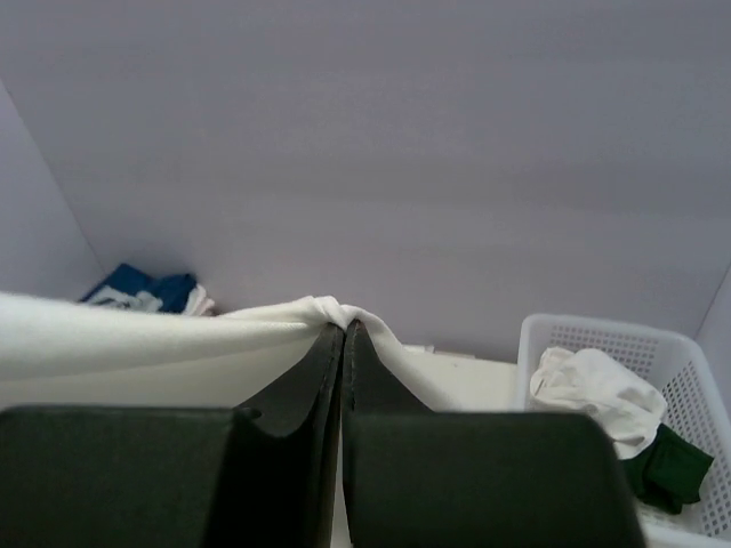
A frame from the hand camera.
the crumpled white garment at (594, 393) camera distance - 0.623 metres
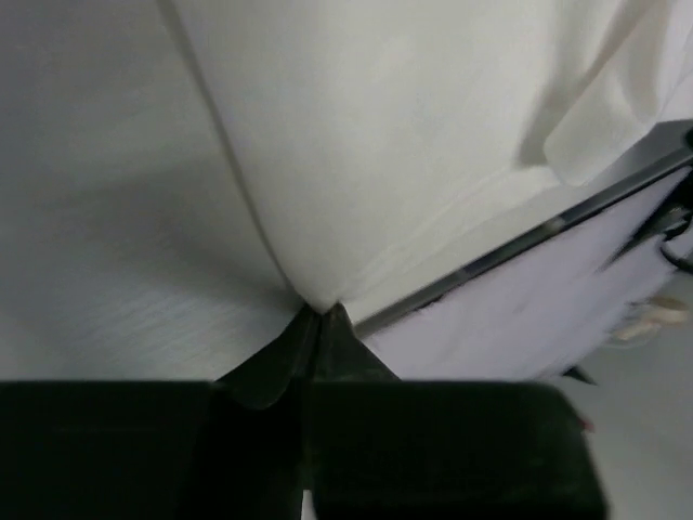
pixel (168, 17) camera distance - 0.063 metres
